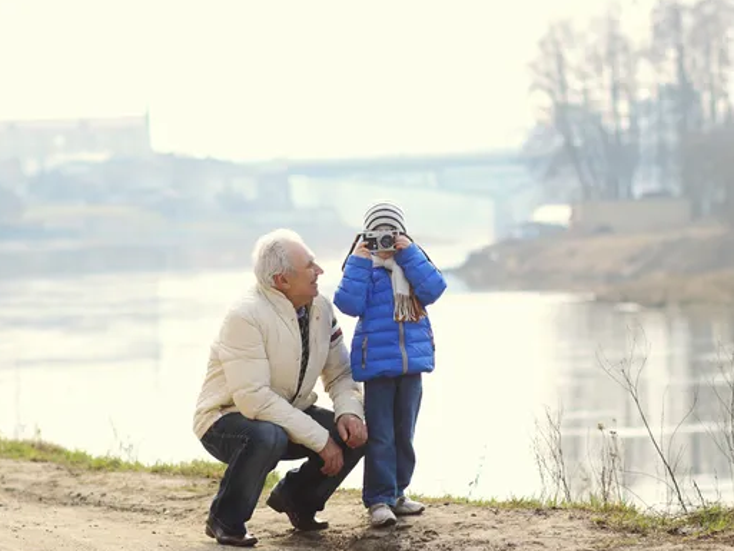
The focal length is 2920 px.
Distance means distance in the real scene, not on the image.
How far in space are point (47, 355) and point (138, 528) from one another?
56.5m

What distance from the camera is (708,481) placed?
87.2 ft

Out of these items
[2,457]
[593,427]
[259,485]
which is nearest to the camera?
[259,485]

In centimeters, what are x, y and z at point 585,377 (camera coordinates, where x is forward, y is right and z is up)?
(5450, 409, -190)

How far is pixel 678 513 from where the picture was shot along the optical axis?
992cm

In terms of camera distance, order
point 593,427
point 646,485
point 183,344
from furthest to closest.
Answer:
point 183,344 > point 593,427 > point 646,485

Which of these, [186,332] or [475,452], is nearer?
[475,452]

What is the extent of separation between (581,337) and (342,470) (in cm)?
6276

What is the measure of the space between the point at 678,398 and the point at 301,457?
35.6 meters

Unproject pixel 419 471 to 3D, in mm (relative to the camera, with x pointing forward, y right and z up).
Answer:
(24746, 449, -1664)

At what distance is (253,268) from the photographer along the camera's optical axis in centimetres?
931

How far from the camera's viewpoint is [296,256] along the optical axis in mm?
9205

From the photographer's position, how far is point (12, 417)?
36.3 m

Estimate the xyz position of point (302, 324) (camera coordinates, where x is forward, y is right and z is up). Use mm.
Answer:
(9408, -208, -157)

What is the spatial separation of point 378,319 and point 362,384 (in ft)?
2.46

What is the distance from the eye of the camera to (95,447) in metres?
27.8

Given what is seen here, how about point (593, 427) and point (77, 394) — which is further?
point (77, 394)

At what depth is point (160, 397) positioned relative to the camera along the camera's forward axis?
152 feet

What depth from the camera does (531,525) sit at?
31.7ft

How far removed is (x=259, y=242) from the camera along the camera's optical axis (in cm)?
936

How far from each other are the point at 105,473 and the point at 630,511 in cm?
371

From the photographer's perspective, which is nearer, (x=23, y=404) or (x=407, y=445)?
(x=407, y=445)

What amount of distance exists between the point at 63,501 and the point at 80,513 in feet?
2.48
